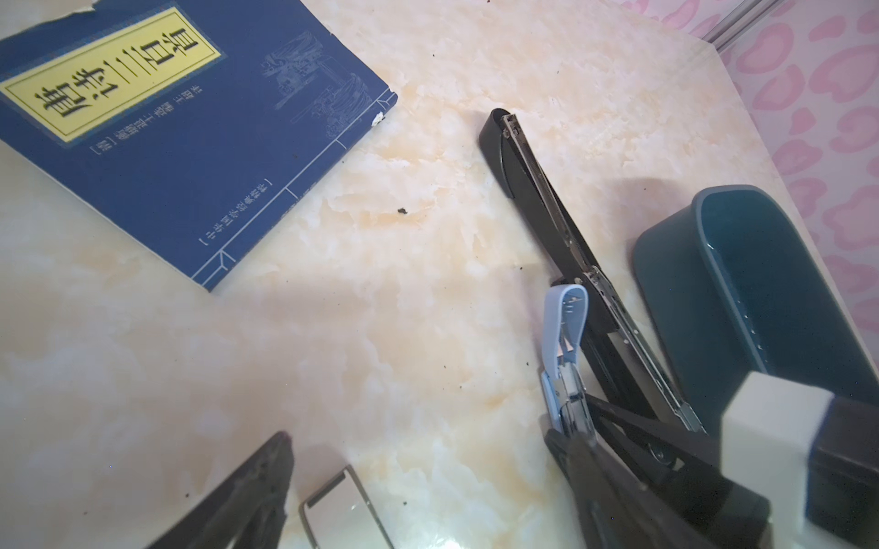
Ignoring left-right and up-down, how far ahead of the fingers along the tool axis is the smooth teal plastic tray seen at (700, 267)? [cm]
About 15 centimeters

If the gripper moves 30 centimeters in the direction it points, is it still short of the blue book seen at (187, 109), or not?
No

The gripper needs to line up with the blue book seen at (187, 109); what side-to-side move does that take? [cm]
13 centimeters to the left

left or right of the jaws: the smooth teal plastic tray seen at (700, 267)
Right

